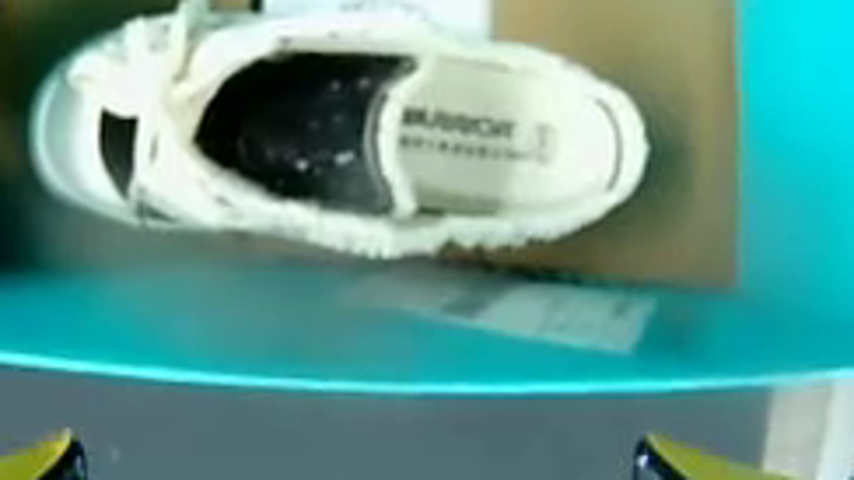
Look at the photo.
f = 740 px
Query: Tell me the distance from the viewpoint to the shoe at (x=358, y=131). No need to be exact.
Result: Around 26 centimeters.
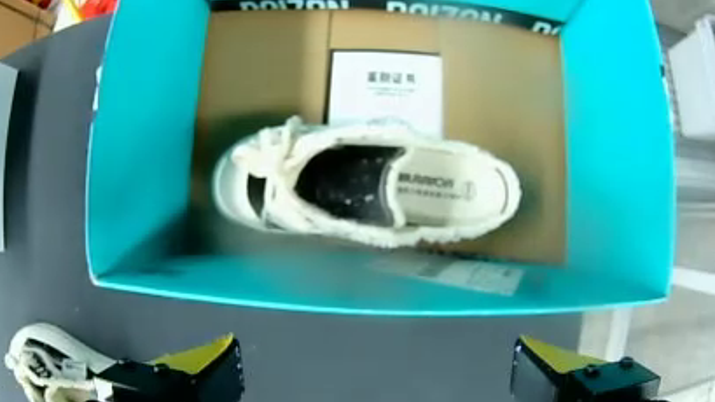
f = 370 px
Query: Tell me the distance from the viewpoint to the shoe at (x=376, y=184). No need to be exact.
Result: Around 26 centimeters.
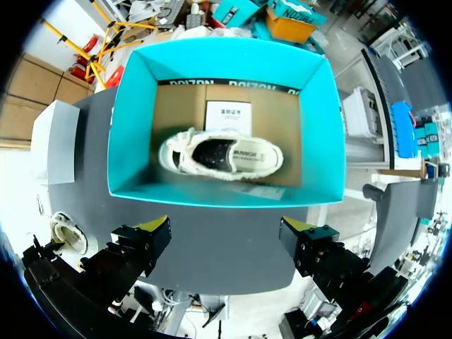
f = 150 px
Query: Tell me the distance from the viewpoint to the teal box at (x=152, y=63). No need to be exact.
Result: Around 25 centimeters.
